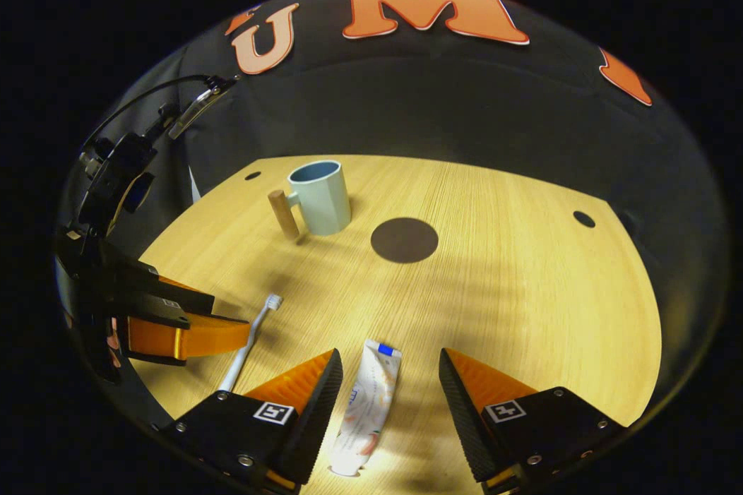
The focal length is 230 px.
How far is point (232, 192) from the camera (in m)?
0.481
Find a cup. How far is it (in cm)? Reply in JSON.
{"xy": [326, 207], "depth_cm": 29.2}
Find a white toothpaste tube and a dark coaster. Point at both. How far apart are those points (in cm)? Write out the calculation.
White toothpaste tube: pixel (380, 363), depth ~ 17.3 cm
Dark coaster: pixel (405, 238), depth ~ 30.8 cm
Difference across the image ~ 13.6 cm
Depth difference = 30.8 - 17.3 = 13.5 cm
Straight-line distance = sqrt(difference across the image**2 + depth difference**2) = sqrt(13.6**2 + 13.5**2) = 19.2 cm
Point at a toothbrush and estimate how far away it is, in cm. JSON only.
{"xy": [273, 301], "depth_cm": 23.7}
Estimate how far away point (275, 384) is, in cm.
9.0
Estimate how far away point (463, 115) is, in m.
0.360
